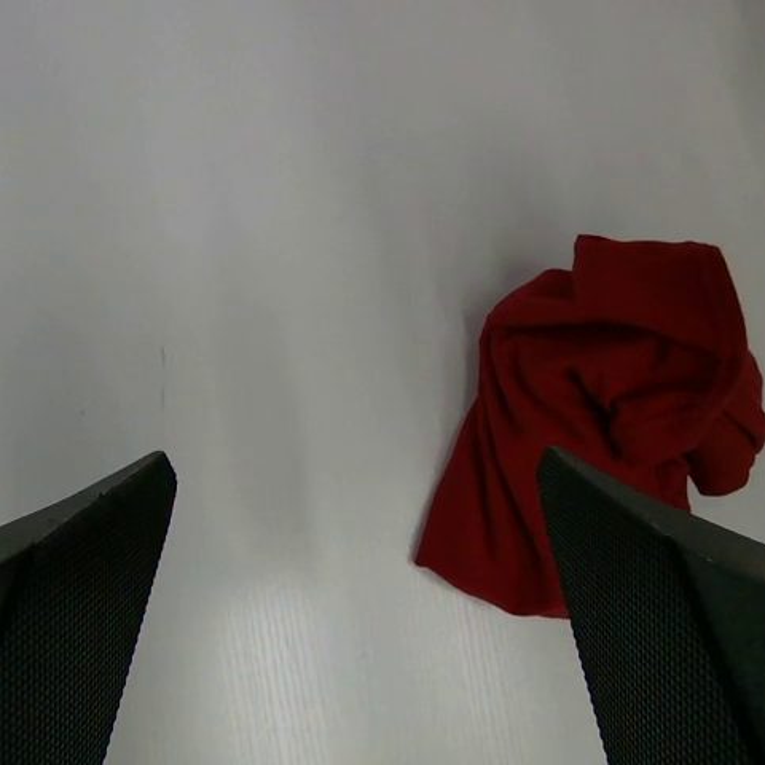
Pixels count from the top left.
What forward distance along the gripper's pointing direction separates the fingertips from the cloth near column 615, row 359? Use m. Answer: about 0.147 m
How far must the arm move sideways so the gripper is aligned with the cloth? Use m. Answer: 0.144 m right
